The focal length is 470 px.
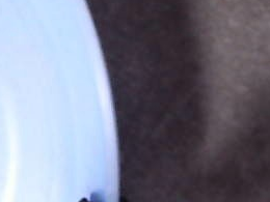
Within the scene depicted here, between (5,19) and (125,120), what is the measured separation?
0.154 feet

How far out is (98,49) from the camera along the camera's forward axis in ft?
0.371

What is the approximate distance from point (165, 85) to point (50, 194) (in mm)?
48

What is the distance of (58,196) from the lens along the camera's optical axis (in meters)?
0.137

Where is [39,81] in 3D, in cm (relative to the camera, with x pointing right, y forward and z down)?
(-2.8, 13.6, -0.6)

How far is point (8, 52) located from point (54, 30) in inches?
0.75

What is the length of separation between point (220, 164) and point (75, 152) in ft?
0.131

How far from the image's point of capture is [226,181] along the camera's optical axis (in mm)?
123

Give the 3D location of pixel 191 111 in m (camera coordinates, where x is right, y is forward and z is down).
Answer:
(0.015, 0.124, 0.003)

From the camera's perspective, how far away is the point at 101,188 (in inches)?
4.38

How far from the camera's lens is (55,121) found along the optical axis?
0.445 feet

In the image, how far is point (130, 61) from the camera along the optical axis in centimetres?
12.8

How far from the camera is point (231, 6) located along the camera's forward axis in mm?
118

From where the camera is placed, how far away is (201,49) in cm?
12.1

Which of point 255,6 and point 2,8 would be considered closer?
point 255,6

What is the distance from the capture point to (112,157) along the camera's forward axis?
0.109m

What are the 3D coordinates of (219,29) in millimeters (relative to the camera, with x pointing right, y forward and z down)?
(21, 119, -18)

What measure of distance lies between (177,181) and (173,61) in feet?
0.106

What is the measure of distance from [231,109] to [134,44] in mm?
31
